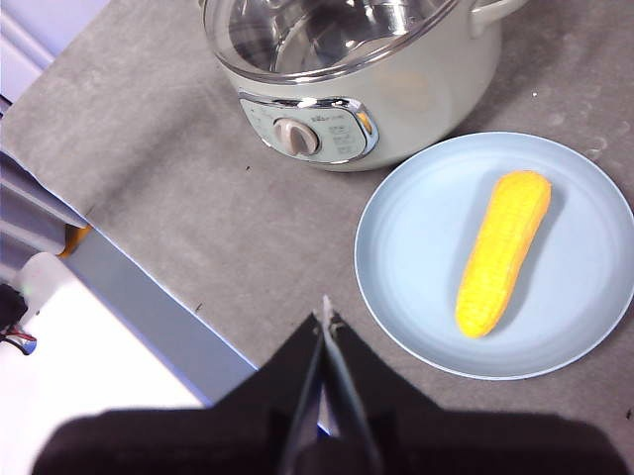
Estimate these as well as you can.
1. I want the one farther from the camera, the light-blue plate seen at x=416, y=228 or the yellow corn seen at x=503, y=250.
The farther one is the light-blue plate.
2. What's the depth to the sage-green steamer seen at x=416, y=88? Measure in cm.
About 33.0 centimeters from the camera.
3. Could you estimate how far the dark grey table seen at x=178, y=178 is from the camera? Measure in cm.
Estimated at 50.7 centimeters.
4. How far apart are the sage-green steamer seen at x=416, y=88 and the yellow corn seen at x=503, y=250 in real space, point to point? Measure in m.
About 0.133 meters, straight-line.
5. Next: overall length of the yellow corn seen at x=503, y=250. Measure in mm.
Probably 131 millimeters.
